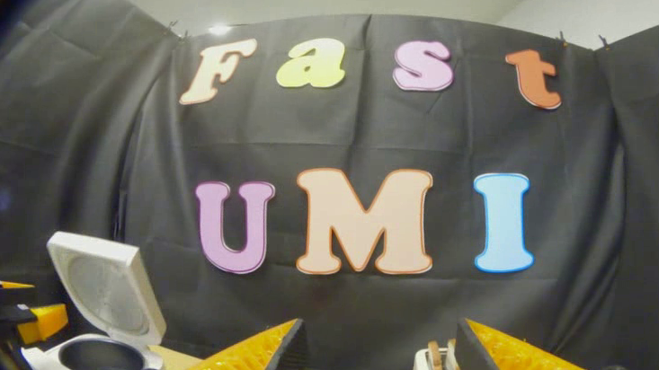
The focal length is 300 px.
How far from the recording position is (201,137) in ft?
2.632

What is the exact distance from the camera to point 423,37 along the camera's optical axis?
0.959 m

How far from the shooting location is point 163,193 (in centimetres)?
76.1

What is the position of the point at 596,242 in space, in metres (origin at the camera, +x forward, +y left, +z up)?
(0.564, -0.781, -0.179)

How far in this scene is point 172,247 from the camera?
741mm

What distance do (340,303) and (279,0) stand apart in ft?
7.927

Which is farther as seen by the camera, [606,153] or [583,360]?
[606,153]

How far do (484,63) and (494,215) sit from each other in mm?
660

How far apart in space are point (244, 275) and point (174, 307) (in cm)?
27.4

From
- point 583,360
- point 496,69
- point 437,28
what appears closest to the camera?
point 583,360

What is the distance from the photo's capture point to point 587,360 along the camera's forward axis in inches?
17.26

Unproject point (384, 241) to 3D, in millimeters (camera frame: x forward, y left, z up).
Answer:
(731, -141, -167)

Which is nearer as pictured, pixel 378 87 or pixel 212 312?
pixel 212 312

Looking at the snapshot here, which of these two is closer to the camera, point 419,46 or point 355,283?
point 355,283

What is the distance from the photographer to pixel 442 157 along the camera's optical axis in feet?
2.542

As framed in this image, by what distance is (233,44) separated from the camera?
0.907 metres

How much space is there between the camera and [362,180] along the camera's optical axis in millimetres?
787

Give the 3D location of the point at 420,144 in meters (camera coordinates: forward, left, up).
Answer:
(0.798, -0.258, 0.138)

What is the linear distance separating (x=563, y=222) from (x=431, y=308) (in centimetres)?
48.1

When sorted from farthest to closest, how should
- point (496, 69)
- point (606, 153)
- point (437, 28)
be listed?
point (437, 28)
point (496, 69)
point (606, 153)

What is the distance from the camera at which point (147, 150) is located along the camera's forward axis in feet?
2.484

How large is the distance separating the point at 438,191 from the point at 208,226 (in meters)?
0.659

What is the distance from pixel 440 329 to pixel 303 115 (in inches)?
31.45
